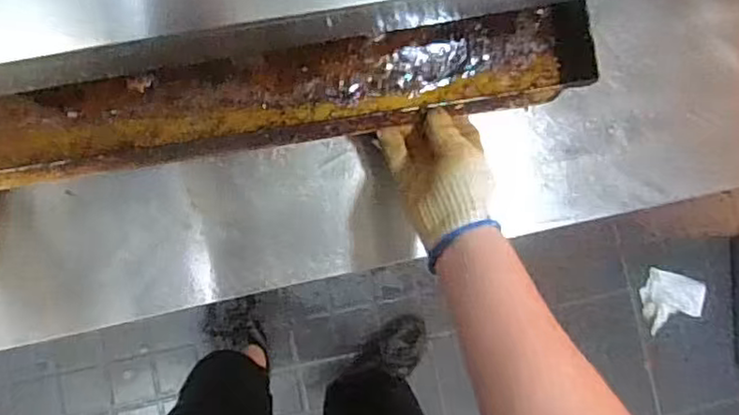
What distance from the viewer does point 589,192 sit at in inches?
28.45

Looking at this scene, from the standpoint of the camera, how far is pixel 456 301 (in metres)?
0.550

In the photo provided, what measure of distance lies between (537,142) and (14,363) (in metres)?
1.092

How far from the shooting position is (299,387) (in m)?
1.380

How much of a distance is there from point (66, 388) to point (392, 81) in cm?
102.2

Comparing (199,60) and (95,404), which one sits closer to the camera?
(199,60)

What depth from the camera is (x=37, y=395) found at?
1.267m

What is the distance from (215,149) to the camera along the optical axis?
24.98 inches

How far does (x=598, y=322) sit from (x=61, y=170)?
50.72 inches

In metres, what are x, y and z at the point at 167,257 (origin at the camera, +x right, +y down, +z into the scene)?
(-0.206, 0.051, 0.644)

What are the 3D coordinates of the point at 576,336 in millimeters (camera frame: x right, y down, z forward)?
(457, 285, 1551)

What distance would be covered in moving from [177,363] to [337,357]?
0.336m

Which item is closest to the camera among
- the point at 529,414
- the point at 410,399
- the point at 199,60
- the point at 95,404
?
the point at 529,414

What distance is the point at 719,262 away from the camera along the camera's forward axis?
5.130 ft

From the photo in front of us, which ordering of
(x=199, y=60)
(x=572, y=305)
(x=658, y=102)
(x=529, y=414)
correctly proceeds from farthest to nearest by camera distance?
(x=572, y=305)
(x=658, y=102)
(x=199, y=60)
(x=529, y=414)

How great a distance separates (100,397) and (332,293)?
52.1 cm

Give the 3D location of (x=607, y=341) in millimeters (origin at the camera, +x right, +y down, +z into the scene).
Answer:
(518, 290, 1536)

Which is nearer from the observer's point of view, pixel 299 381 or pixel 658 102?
pixel 658 102

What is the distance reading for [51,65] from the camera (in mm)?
573

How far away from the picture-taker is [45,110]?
22.98 inches

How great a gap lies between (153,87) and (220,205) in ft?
0.446

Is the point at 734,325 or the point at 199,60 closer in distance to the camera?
the point at 199,60

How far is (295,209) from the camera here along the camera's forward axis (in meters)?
0.657
